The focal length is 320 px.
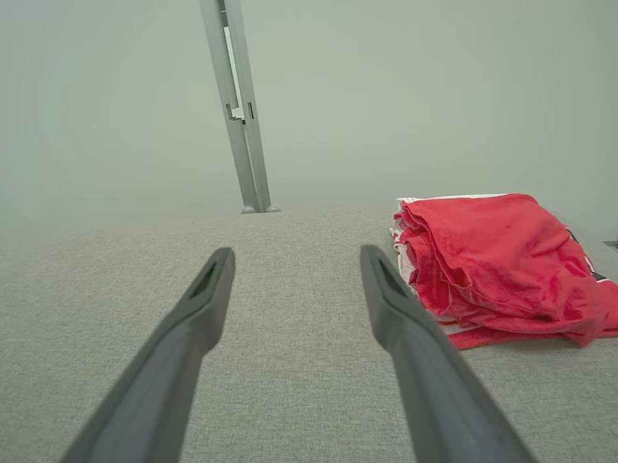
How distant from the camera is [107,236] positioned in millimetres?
497

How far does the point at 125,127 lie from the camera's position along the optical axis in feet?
2.467

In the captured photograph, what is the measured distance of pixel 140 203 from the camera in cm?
86.2

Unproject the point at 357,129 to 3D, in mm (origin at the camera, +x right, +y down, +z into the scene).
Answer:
(113, -234, 734)

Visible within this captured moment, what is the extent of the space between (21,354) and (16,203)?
852 millimetres

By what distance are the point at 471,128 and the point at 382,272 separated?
755mm

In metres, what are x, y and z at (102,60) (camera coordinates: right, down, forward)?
(-0.469, -0.391, 0.674)

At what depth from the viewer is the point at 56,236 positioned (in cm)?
52.2

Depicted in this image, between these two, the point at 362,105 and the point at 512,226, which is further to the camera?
the point at 362,105

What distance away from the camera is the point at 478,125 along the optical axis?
0.721 m

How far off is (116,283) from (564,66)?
90.6 cm

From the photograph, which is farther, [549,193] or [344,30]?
[549,193]

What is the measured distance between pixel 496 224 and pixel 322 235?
210 mm

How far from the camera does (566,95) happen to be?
68.3 cm

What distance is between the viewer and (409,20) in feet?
2.038

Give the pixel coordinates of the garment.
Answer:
(492,263)

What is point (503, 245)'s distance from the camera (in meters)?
0.279

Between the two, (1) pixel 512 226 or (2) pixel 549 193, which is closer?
(1) pixel 512 226
